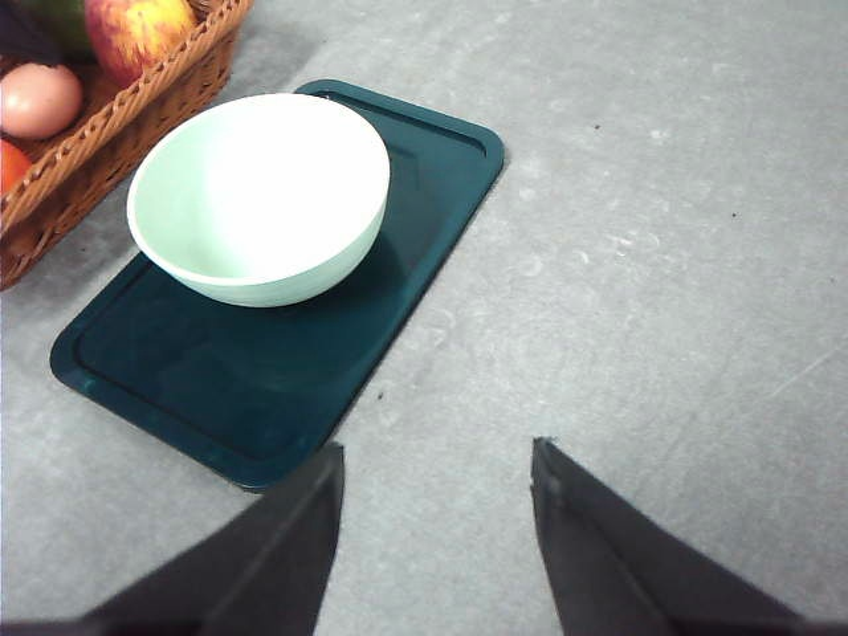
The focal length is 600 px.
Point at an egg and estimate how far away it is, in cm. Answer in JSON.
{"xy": [40, 96], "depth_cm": 38.3}
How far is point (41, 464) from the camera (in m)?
0.298
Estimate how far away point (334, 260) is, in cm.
28.5
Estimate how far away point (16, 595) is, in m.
0.265
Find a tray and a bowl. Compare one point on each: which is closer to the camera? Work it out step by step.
Tray: pixel (243, 387), depth ≈ 31.2 cm
Bowl: pixel (257, 199), depth ≈ 35.9 cm
Depths: 31.2 < 35.9
Closer to the camera: tray
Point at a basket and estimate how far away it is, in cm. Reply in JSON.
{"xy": [84, 162], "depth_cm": 35.2}
